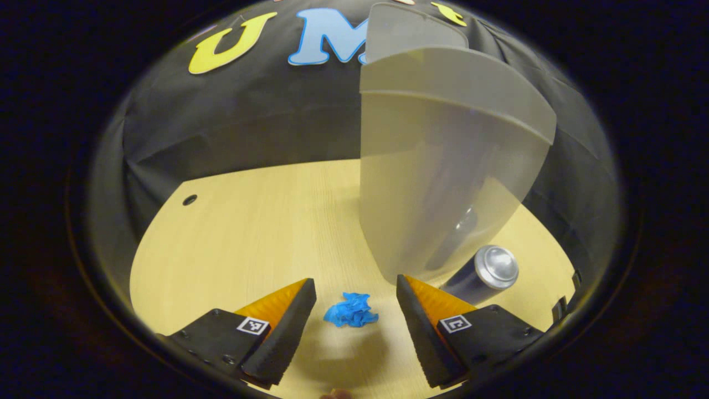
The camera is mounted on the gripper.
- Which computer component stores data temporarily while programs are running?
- Random-access memory (RAM)
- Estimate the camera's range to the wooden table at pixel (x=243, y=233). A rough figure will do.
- 12 inches
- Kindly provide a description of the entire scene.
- A light wood-toned table stands before a dark fabric backdrop decorated with colourful letters. On it are a crumpled blue item, a tall translucent container and a dark can with a silver end. The two black and orange jaws of a gripper extend into the view from below.
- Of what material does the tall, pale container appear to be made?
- Translucent plastic
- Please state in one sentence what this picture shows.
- The picture shows a two-jawed gripper positioned over a crumpled blue item on a table, with a translucent container and a can nearby.
